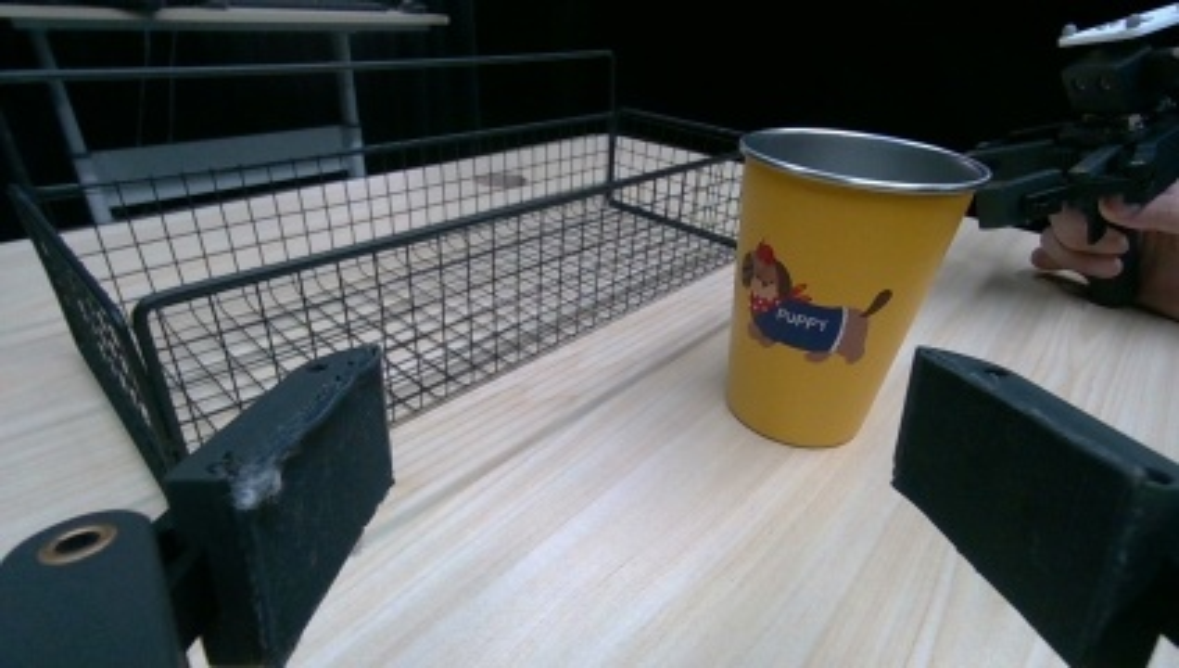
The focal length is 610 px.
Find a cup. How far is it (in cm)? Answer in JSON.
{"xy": [841, 293], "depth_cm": 20.4}
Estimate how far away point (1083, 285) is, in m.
0.409
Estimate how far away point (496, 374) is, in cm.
28.3
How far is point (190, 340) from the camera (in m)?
0.290
